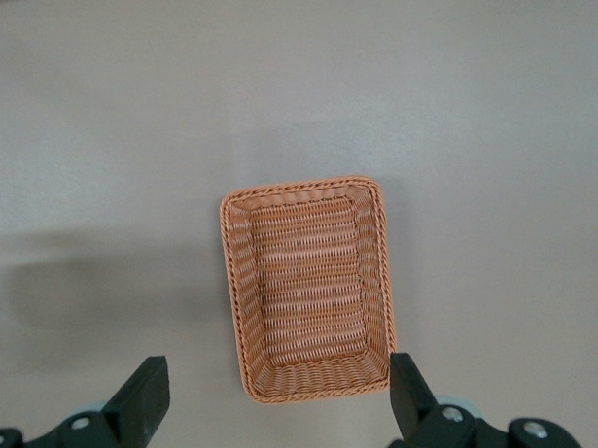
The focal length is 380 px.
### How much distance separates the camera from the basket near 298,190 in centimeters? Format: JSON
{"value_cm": 56.9}

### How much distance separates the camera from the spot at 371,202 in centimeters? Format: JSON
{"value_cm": 56.1}

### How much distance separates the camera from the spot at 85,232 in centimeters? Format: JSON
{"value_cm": 62.7}

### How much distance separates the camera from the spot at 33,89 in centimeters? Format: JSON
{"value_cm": 60.3}

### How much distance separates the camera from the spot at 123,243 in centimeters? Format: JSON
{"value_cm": 62.8}

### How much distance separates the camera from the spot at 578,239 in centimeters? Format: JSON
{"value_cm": 61.4}

